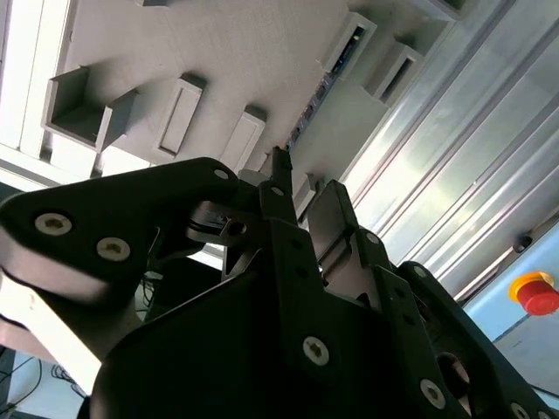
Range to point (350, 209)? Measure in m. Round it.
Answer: 0.14 m.
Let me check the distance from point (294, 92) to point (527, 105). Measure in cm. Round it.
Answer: 17 cm.
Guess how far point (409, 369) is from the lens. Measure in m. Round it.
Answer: 0.07 m.
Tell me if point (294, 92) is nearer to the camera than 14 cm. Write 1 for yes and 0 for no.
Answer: 0
